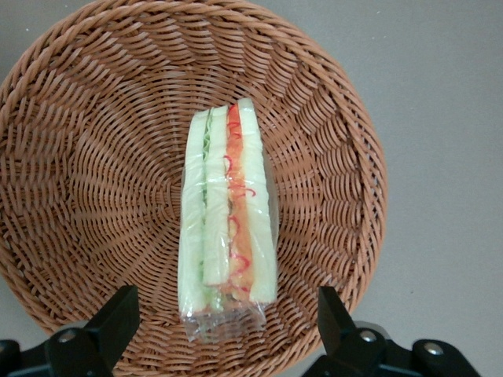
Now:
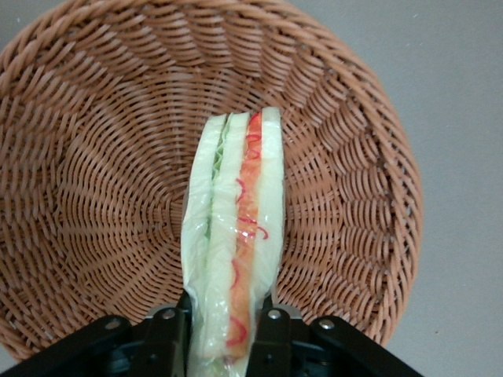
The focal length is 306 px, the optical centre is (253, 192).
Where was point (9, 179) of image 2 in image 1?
[28, 171]
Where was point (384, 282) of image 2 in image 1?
[358, 243]
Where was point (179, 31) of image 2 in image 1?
[172, 34]
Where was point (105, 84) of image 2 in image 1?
[108, 84]
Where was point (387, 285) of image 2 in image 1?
[360, 245]
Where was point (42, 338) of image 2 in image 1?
[63, 310]
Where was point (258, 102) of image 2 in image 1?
[244, 94]
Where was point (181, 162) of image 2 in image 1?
[178, 149]
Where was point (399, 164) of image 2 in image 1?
[365, 141]
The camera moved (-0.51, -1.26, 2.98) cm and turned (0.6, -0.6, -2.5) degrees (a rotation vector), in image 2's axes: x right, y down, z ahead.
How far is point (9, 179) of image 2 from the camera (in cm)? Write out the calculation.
Same point in image 1: (28, 171)
Lens distortion: small
Corrected for the turn = (28, 171) rotated by (-0.6, 0.6, 2.5) degrees = (34, 165)
Parallax in x = 34 - 9 = 25 px
Pixels from centre = 34 - 253 = -219 px
Depth = (focal length * move right - pixels from centre * move ahead) / parallax = (306 * (-0.51) - (-219) * 2.98) / 25 = (-156.06 - (-652.62)) / 25 = 496.56 / 25 = 19.9 cm
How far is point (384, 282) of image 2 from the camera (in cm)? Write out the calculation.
Same point in image 1: (358, 243)
Lens distortion: small
Corrected for the turn = (358, 243) rotated by (-0.6, 0.6, 2.5) degrees = (359, 251)
Parallax in y = 251 - 282 = -31 px
Pixels from centre = 251 - 192 = 59 px
Depth = (focal length * move down - pixels from centre * move ahead) / parallax = (306 * (-1.26) - 59 * 2.98) / (-31) = (-385.56 - 175.82) / (-31) = -561.38 / (-31) = 18.1 cm
